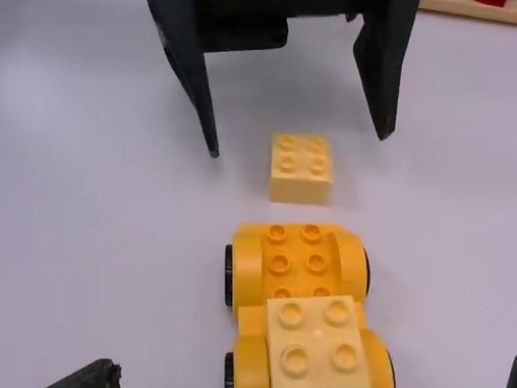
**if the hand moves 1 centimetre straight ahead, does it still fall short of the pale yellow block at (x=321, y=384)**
Yes

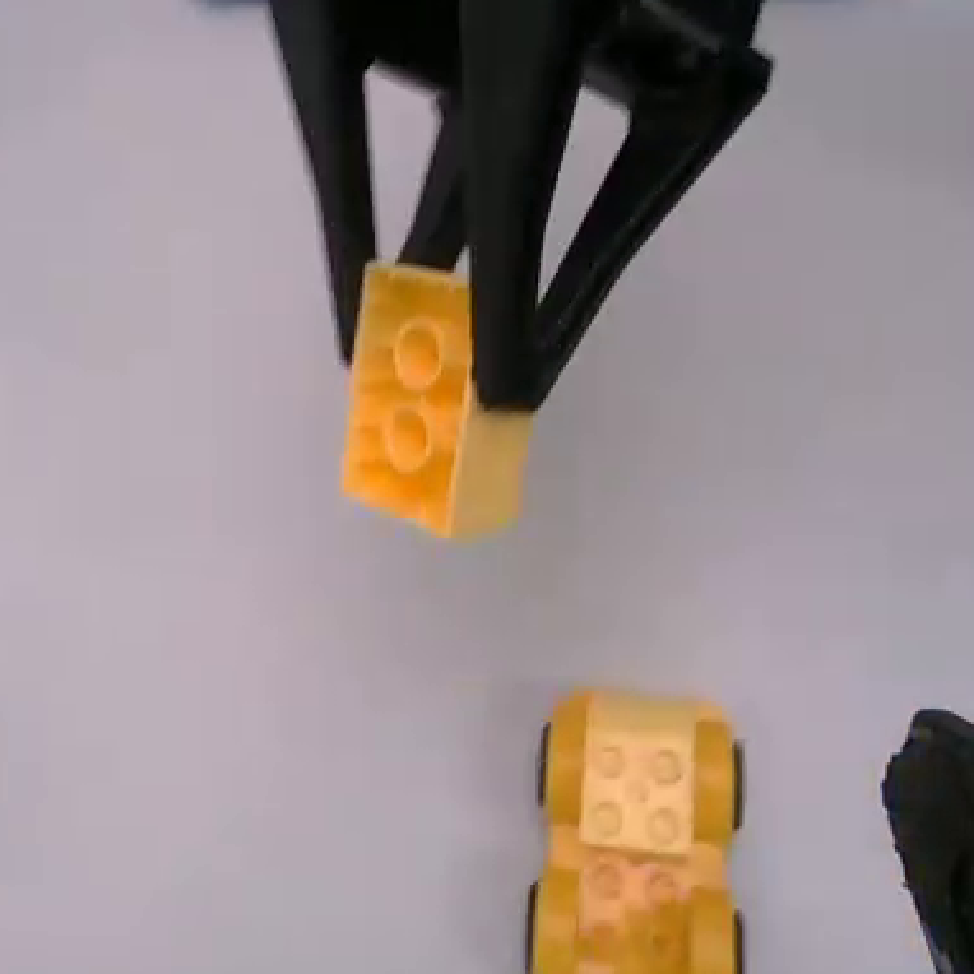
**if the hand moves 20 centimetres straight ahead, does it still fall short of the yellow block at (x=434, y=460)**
No

